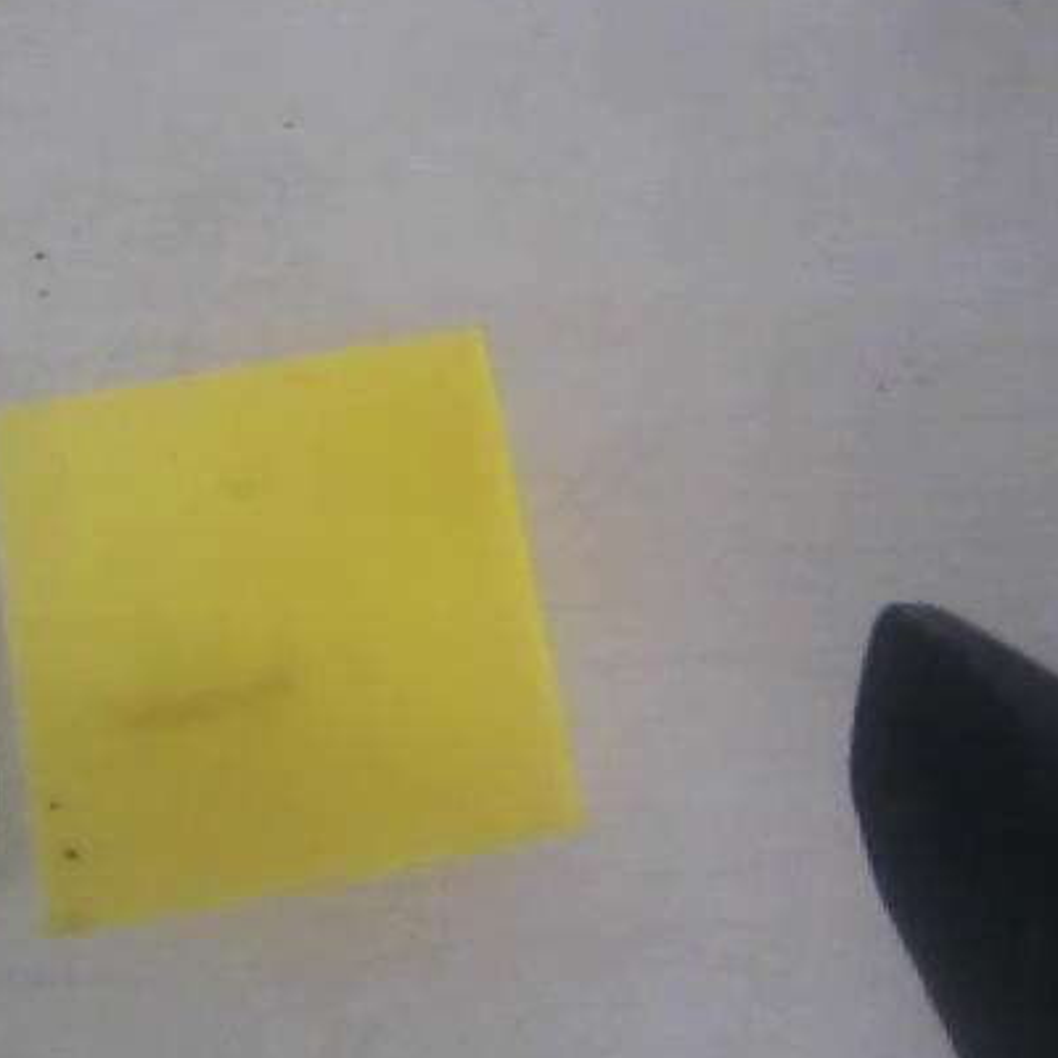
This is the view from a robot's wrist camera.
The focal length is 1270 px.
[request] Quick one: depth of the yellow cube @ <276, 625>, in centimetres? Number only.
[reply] 15
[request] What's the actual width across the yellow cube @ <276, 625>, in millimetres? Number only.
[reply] 62
